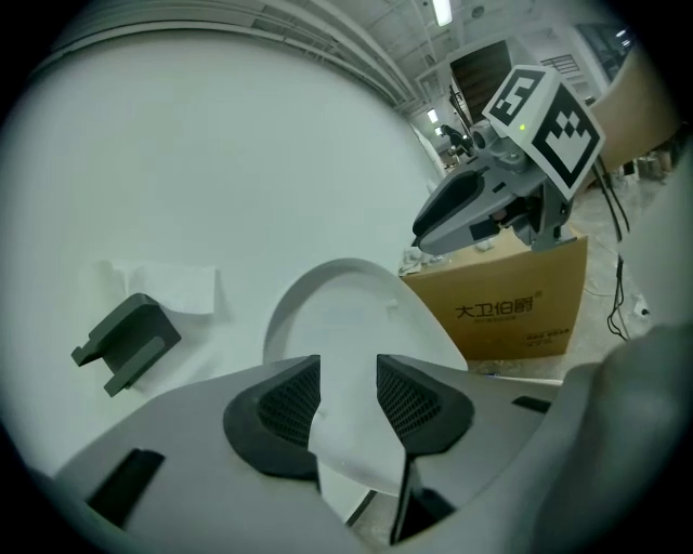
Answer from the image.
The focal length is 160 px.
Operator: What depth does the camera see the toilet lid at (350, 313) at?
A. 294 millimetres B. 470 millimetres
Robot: A
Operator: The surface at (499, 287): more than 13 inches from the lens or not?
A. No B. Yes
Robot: B
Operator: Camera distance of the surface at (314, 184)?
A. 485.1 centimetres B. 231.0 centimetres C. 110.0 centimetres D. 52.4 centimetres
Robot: D
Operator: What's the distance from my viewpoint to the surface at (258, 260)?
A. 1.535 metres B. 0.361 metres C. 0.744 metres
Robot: B
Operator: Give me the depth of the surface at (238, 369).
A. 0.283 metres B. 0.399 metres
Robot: A
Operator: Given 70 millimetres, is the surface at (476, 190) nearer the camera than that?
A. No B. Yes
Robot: A
